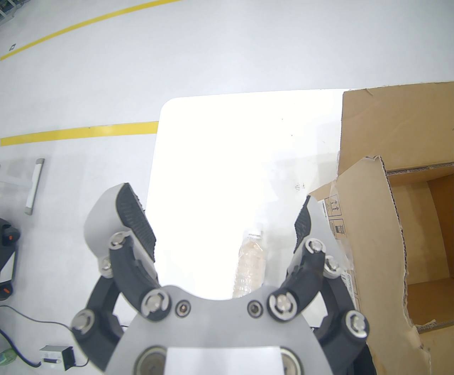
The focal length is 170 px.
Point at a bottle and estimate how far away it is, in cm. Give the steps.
Location: (250, 262)
Opposite edges: (237, 262), (265, 267)
Apparent size = sqrt((265 - 237)^2 + (267 - 262)^2) = 28 px
Actual size: about 6.6 cm
Distance = focal length * actual size / apparent size = 170 * 6.6 / 28 = 40.1 cm
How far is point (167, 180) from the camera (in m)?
0.48
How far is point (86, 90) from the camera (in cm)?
143.7
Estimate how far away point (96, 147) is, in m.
1.30
